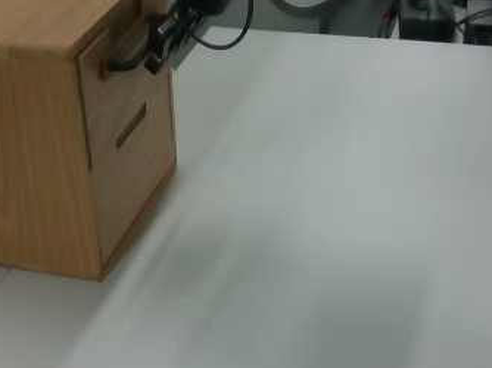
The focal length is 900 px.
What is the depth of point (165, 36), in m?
1.092
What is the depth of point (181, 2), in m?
1.085
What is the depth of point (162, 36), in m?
1.095
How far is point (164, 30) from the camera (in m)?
1.093
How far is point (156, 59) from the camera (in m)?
1.171
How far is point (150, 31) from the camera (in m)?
1.108
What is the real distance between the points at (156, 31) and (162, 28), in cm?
0.8
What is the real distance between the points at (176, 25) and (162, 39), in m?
0.028
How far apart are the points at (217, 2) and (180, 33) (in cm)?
7.2
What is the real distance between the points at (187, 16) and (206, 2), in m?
0.038
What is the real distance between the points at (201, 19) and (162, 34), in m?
0.069
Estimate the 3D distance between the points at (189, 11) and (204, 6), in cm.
2.2
